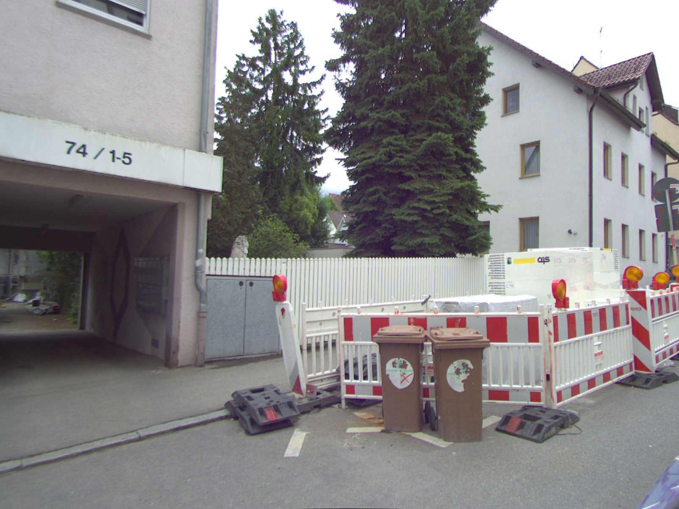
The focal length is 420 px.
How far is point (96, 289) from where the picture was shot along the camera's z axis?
1200 cm

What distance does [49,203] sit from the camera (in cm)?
769

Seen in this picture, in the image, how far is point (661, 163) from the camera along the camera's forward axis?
797 inches

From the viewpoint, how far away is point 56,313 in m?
22.3

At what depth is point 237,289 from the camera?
22.0 ft

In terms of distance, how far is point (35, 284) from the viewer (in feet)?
110

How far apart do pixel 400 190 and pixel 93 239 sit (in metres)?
9.25

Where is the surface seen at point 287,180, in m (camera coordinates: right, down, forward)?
(-3.67, -5.08, 29.90)

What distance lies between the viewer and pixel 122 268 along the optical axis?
9.62m

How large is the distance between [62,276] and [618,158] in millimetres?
25227

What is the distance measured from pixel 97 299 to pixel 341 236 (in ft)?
23.1

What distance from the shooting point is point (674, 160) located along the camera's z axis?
68.7 ft

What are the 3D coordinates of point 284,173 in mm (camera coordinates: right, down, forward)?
(-4029, -5722, 30966)

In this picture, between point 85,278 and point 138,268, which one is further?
point 85,278

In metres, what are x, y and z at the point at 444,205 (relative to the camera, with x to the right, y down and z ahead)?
(2.63, -1.17, 10.38)

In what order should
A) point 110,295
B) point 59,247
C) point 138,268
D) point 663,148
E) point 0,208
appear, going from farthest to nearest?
point 663,148 → point 59,247 → point 110,295 → point 0,208 → point 138,268

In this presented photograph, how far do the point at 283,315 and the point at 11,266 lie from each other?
33775 mm

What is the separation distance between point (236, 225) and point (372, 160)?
31.3 ft

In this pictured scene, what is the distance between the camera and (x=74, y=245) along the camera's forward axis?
42.5 feet

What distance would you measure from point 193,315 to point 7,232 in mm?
9275

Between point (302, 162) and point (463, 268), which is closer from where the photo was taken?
point (463, 268)

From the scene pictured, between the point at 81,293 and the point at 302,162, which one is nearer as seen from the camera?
the point at 81,293

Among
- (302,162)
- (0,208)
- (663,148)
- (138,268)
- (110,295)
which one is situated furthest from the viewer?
(302,162)
